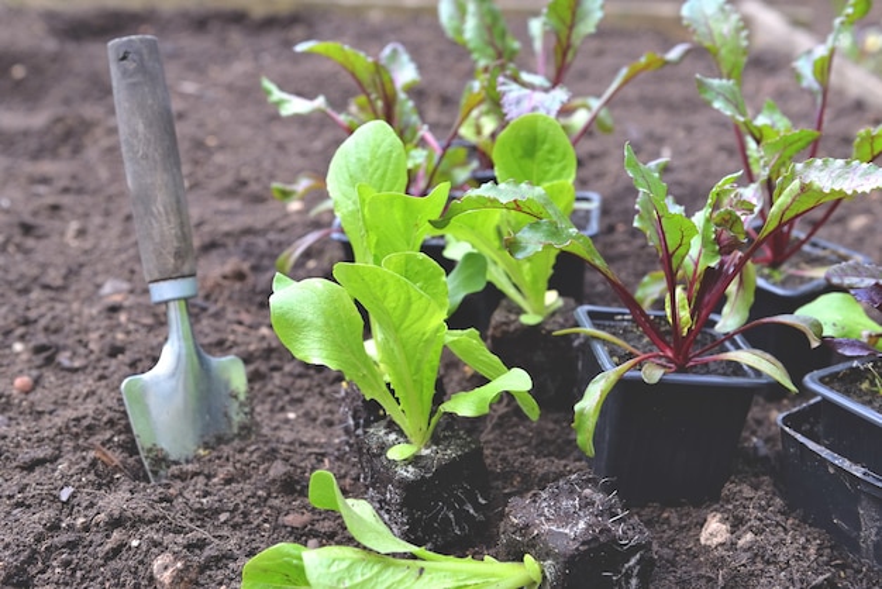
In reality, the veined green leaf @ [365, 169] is 3.9 centimeters wide.
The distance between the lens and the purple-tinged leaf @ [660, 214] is 61.5 centimeters.
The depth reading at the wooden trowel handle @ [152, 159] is 68.7 centimeters.
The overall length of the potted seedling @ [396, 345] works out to 19.4 centimeters.
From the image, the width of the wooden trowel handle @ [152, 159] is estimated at 2.8 centimeters.
